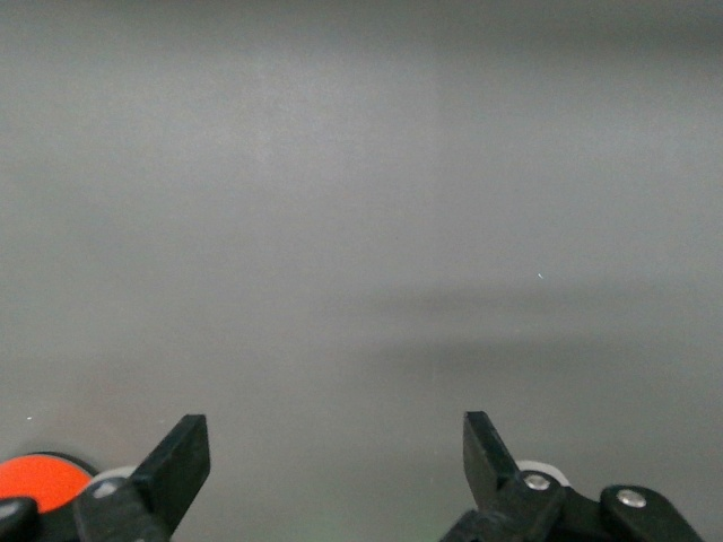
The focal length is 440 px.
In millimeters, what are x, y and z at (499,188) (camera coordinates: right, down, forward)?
(167, -109, 541)

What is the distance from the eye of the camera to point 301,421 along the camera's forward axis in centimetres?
60.0

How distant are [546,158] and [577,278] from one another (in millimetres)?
159

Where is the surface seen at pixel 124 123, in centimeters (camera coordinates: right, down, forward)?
(-29.1, -18.4, 52.6)

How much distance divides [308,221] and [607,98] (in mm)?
389

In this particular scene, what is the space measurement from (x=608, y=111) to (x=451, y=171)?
0.658 ft

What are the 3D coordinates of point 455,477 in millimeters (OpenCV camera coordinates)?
(128, 285, 616)

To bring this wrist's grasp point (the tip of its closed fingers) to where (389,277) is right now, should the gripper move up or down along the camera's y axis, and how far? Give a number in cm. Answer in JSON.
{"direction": "up", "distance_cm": 6.1}

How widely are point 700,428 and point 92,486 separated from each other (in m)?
0.743

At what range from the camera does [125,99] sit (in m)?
0.521

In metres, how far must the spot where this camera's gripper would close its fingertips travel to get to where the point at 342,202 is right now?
0.410

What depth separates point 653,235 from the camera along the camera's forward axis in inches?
21.72

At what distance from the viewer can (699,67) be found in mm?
513

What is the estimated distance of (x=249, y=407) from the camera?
0.596 metres

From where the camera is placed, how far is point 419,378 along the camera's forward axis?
588mm

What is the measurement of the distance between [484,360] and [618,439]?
0.746 feet

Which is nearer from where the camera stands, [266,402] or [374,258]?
[374,258]

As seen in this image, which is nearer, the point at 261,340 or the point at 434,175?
the point at 434,175

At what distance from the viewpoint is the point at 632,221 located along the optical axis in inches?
21.59

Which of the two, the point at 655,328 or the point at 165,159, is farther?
the point at 655,328

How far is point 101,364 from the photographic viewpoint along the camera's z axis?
58.4 centimetres

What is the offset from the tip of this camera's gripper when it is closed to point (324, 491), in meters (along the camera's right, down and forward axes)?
(-0.047, 0.246, 0.457)

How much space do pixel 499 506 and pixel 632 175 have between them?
56.0cm

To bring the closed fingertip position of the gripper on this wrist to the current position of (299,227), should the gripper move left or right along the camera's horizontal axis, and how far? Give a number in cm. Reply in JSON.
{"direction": "left", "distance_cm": 7.1}

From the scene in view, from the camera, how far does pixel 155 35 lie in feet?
1.665
